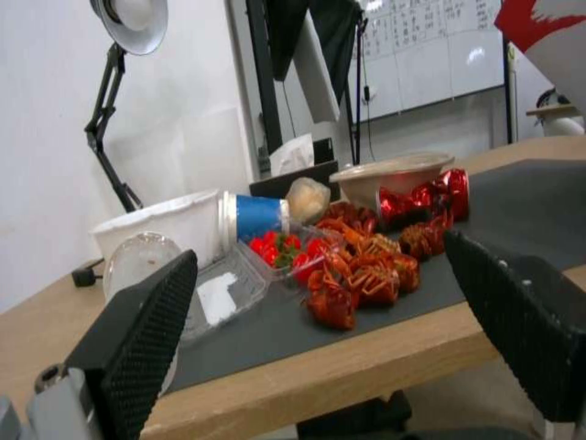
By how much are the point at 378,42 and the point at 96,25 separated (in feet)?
7.608

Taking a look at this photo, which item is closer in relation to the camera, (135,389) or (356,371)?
(135,389)

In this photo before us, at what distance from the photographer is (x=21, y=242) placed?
799mm

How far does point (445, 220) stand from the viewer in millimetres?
363

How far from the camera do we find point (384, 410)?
3.643ft

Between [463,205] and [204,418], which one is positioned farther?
[463,205]

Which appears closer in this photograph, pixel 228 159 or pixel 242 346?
pixel 242 346

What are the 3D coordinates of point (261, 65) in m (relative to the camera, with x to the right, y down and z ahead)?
(-0.102, -0.371, 0.921)

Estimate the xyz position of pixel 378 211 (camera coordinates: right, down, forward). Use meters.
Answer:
(0.124, -0.014, 0.440)

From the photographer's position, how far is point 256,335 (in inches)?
11.11

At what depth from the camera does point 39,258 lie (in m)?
0.812

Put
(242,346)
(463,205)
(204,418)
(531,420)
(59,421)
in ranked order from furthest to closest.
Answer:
(531,420) → (463,205) → (242,346) → (204,418) → (59,421)

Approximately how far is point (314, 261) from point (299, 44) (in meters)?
1.267

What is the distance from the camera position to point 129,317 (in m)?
0.080

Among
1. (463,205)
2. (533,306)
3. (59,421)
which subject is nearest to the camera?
(59,421)

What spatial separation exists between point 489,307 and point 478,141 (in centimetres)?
357.5

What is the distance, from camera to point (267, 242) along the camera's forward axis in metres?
0.462

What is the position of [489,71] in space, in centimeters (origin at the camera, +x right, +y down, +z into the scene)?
(175.6, -103.3, 265.5)

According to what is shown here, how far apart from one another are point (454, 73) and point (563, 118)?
1421mm

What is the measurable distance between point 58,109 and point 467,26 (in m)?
3.009

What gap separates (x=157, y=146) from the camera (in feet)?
2.605

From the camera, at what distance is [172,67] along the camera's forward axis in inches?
30.44

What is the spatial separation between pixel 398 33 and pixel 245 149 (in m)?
2.301
